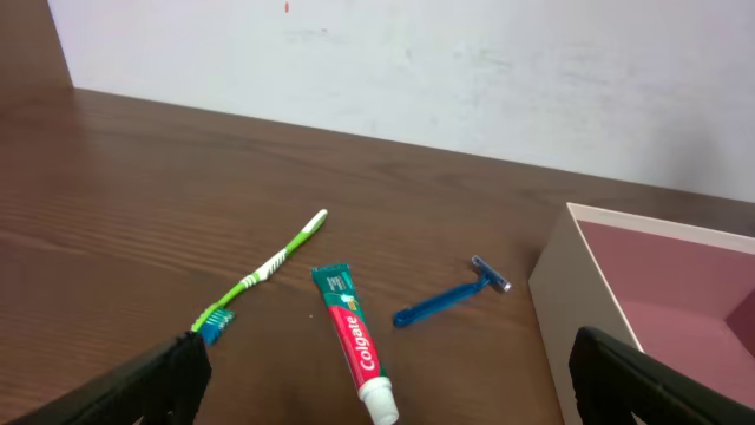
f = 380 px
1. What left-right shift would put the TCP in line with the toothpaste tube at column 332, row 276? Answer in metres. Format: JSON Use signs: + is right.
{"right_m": -0.041}
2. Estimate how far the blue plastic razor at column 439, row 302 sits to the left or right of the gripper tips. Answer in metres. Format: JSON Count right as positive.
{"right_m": 0.050}
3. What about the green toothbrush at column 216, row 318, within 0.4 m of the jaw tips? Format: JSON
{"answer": true}
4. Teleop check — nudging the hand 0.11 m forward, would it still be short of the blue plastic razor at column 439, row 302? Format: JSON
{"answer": true}
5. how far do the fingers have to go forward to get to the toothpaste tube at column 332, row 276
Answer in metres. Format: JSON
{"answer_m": 0.196}
